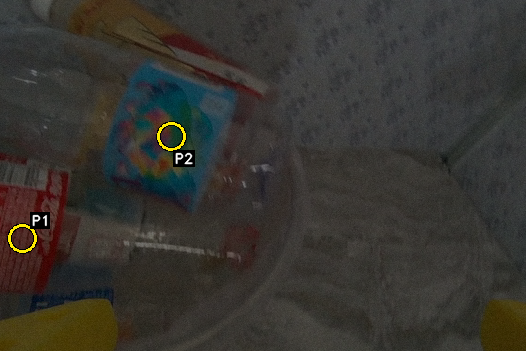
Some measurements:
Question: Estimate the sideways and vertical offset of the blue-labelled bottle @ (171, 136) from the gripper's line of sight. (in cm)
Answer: 6 cm left / 2 cm up

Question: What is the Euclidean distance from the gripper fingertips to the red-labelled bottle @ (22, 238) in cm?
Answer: approx. 13 cm

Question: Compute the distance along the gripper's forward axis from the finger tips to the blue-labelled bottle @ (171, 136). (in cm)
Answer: approx. 10 cm

